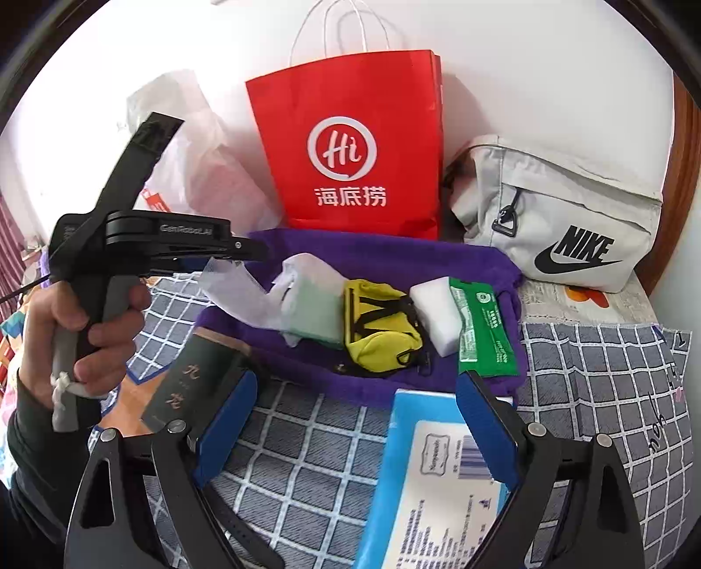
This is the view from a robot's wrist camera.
Out of the spot at (372, 483) and the spot at (380, 78), which one is the farther away? Answer in a sentence.
For the spot at (372, 483) versus the spot at (380, 78), the deeper object is the spot at (380, 78).
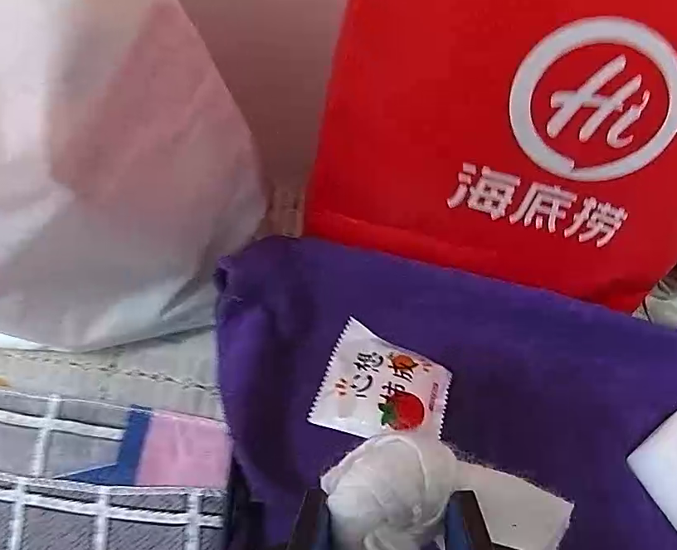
Out of the spot at (82, 201) and the spot at (448, 134), which one is the farther away? Answer in a sentence.
For the spot at (82, 201) versus the spot at (448, 134), the deeper object is the spot at (448, 134).
